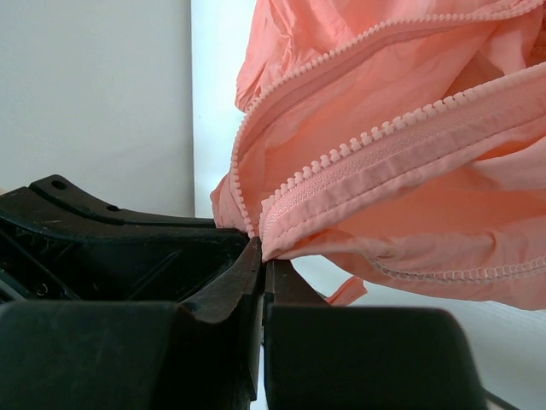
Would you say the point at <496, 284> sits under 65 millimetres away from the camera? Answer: No
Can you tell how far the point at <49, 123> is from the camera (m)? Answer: Maybe 0.654 metres.
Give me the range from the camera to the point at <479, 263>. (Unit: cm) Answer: It's about 14.5 centimetres away.
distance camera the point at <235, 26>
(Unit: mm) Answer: The depth is 566 millimetres.
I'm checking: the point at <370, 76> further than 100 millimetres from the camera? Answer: Yes
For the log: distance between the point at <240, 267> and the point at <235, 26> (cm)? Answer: Somewhere around 56.4 centimetres.
